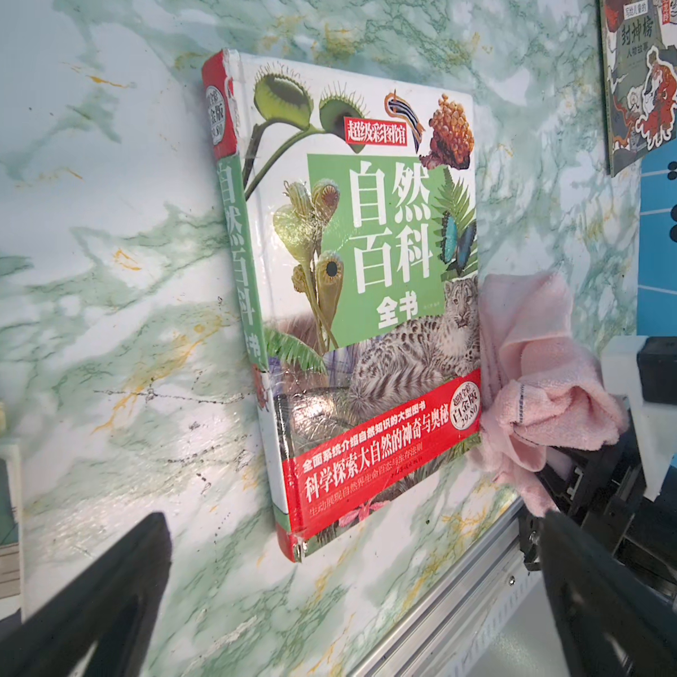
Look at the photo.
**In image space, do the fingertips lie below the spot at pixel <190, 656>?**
No.

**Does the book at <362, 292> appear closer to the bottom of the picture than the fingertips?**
No.

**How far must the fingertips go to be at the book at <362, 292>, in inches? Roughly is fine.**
About 6 inches.

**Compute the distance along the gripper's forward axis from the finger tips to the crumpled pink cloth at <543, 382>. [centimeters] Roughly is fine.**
About 15 centimeters.

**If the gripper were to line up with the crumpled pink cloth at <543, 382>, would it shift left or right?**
Right!

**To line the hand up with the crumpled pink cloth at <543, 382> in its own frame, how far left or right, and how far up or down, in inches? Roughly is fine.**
Right by 5 inches / down by 3 inches.

